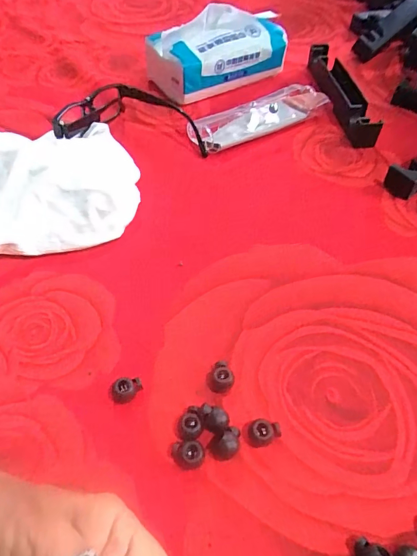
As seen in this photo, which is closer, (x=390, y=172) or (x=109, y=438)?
(x=109, y=438)

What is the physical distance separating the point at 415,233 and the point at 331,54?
333mm

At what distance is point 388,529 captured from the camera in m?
0.212

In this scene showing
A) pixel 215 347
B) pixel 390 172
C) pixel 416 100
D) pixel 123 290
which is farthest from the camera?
pixel 416 100

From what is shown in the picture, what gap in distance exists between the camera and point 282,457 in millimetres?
235

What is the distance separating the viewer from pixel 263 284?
310mm

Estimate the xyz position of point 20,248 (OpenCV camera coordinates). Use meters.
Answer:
(-0.151, -0.024, 0.312)

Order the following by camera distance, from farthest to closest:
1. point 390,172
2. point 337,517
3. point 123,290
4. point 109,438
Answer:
point 390,172, point 123,290, point 109,438, point 337,517

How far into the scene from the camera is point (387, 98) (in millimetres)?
474

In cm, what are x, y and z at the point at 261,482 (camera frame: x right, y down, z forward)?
(3.1, 11.9, 22.6)

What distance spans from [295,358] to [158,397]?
0.098 metres

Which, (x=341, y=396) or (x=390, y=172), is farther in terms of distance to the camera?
(x=390, y=172)

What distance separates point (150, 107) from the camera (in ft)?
1.462

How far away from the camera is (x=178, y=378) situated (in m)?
0.264

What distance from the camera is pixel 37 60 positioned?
534 mm

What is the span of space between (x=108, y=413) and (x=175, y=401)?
43 mm

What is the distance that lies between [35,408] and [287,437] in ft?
0.528

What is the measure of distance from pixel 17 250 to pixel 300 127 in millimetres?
319

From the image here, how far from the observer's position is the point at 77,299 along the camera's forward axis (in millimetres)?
301

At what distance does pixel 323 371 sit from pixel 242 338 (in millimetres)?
60

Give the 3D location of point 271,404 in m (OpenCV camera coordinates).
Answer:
(0.041, 0.082, 0.253)

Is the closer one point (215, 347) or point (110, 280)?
point (215, 347)

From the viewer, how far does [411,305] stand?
296 millimetres
